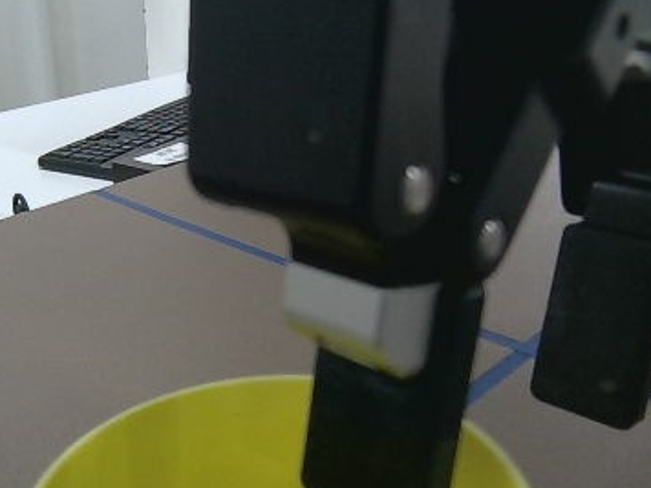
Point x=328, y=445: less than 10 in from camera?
yes
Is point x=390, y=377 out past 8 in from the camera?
no
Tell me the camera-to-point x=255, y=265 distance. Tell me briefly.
Close to 22.8 in.
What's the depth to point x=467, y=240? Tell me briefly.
I'd estimate 4.4 in.
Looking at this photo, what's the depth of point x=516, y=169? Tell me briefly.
The depth is 4.5 in.
